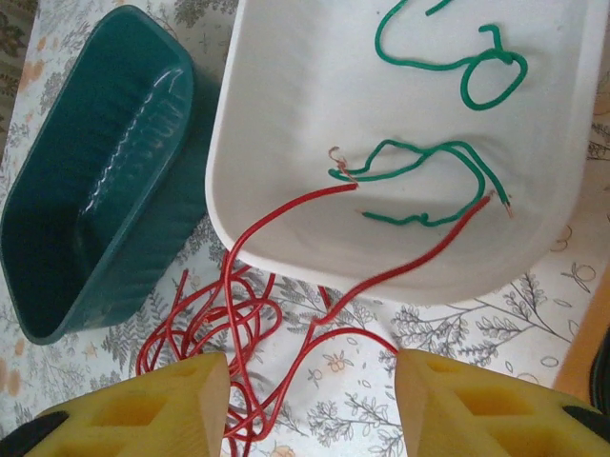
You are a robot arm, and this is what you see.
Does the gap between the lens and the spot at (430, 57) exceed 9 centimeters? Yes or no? Yes.
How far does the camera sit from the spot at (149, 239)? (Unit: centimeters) 25.0 centimeters or so.
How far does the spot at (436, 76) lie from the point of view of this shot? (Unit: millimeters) Approximately 203 millimeters.
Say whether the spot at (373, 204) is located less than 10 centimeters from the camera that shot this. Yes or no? No.
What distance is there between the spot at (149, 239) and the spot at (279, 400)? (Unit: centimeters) 13.4 centimeters
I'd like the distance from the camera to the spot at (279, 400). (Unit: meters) 0.215 meters, roughly.
